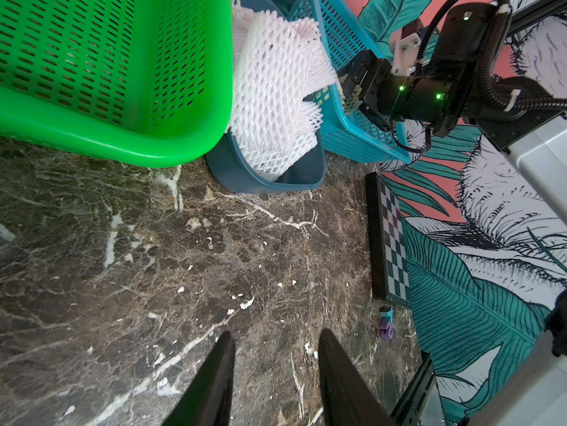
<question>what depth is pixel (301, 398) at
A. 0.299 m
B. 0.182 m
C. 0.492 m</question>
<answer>A</answer>
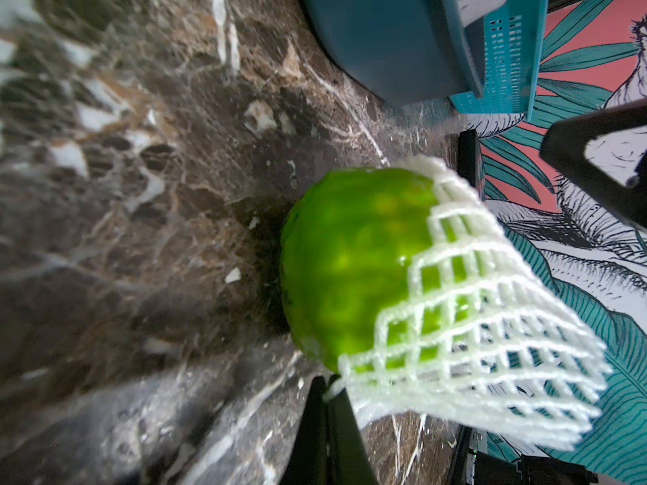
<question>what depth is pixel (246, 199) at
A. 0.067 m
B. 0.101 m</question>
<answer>B</answer>
